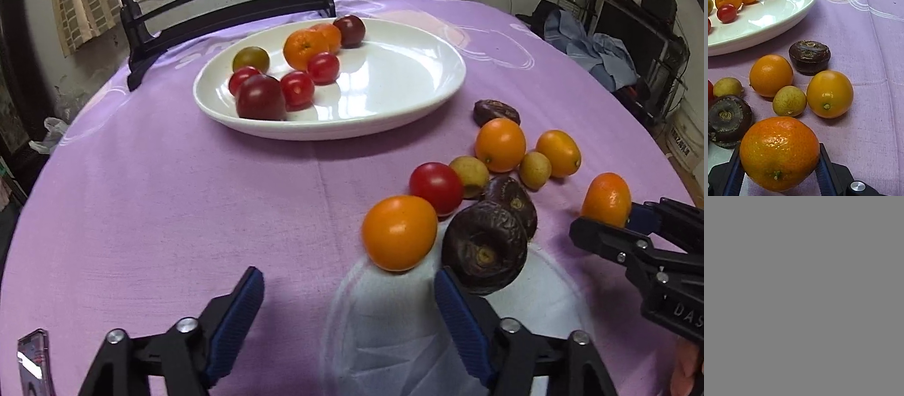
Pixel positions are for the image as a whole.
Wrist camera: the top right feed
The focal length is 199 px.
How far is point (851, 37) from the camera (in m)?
0.223
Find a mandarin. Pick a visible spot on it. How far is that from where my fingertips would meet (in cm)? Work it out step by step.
Where the fingertips would meet: pixel (782, 153), depth ≈ 12.9 cm
Mandarin: pixel (779, 153), depth ≈ 9.2 cm
Ahead = object depth - fingertip depth = 9.2 - 12.9 = -3.7 cm
Right of the fingertips ≈ -0.1 cm
Down from the fingertips ≈ -1.0 cm
Distance = √(ahead² + right² + down²) = √((-3.7)² + (-0.1)² + (-1.0)²) = 3.8 cm
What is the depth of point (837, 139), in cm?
14.6
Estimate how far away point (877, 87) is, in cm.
17.1
